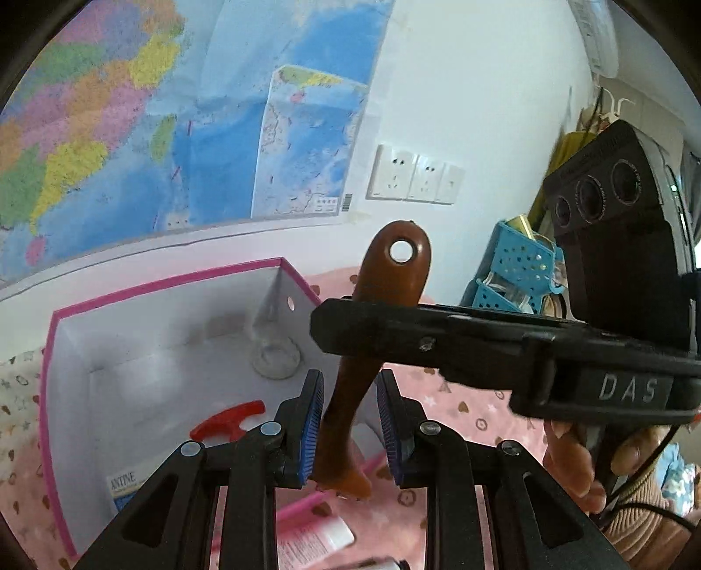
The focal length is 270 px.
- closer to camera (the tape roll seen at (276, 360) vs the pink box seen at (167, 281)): pink box
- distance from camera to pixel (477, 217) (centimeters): 63.3
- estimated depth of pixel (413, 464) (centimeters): 6.7
